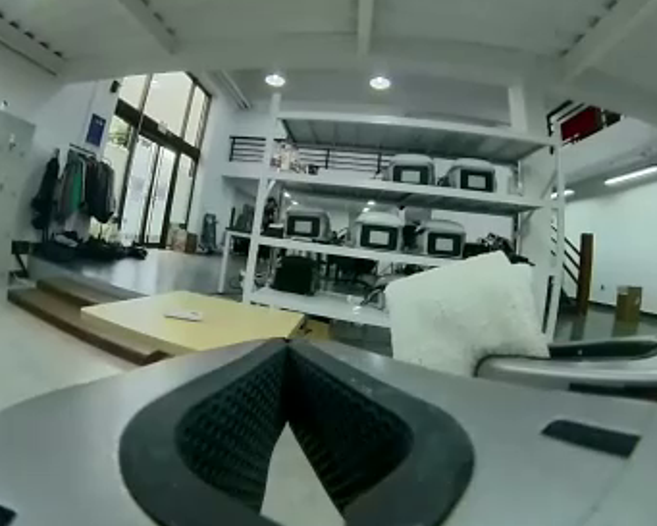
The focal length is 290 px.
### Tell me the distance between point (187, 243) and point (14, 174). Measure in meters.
A straight line from point (187, 243) to point (14, 174) would be 4.12 metres long.

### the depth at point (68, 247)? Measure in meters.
Along the camera's viewing axis, point (68, 247) is 2.84 metres out.

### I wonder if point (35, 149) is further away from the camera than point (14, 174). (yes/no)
yes

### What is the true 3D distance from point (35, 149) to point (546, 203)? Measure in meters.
The real-world distance between point (35, 149) and point (546, 203) is approximately 5.02 metres.

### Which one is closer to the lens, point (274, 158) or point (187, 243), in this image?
From the camera's viewpoint, the closer of point (274, 158) and point (187, 243) is point (274, 158).

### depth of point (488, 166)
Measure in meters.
Point (488, 166) sits 1.73 metres from the camera.

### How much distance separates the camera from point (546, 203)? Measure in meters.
In camera coordinates, point (546, 203) has a depth of 1.63 metres.

